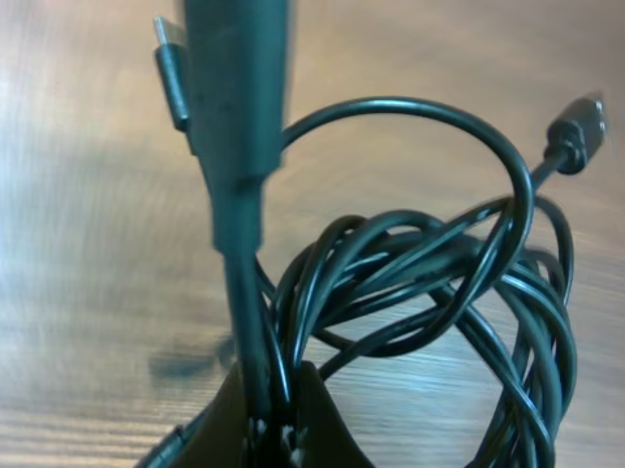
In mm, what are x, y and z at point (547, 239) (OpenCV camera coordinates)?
(163, 4, 308)

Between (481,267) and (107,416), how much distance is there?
171mm

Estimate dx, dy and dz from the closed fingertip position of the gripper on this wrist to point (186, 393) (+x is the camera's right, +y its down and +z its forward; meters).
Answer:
(-0.051, 0.043, 0.103)

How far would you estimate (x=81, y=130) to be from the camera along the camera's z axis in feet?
0.644

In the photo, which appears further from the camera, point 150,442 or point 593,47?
point 593,47

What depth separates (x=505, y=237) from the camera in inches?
4.27

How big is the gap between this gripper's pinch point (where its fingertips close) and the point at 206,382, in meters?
0.122

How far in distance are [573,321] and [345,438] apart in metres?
0.299

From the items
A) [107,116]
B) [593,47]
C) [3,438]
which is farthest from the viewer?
[593,47]

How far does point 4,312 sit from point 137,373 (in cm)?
6.4

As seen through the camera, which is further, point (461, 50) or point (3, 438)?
point (461, 50)

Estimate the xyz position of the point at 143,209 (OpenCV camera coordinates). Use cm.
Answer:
(-8.4, -1.2, 20.2)

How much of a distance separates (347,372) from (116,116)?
18.1 cm

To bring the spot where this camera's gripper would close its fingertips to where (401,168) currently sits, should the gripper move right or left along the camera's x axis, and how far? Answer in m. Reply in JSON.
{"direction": "right", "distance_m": 0.064}

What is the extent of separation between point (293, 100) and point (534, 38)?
0.699ft

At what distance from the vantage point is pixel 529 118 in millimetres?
318

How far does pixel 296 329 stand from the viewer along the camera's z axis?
3.75 inches

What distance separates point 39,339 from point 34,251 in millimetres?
40

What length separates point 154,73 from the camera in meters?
0.214

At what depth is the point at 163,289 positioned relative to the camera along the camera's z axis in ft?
0.658

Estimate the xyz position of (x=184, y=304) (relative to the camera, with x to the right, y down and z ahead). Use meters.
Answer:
(-0.063, 0.035, 0.203)

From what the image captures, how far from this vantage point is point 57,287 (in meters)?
0.182

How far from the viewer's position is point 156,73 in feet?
0.716

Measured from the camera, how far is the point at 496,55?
31.5 cm

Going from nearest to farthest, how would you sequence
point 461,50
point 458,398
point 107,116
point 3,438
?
point 3,438 → point 107,116 → point 458,398 → point 461,50

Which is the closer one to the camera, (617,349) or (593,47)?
(617,349)

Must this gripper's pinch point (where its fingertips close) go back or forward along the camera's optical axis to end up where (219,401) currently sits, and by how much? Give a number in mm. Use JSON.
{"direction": "back", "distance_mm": 23}
